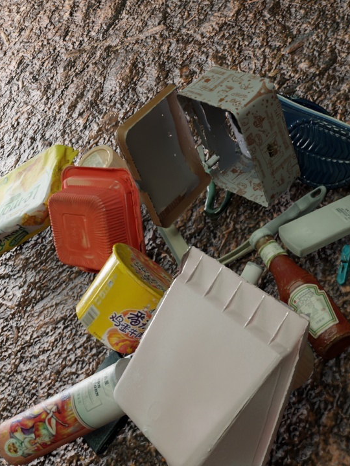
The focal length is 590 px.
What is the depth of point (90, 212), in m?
0.909
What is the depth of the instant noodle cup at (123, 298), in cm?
86.6
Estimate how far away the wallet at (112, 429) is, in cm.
85.2
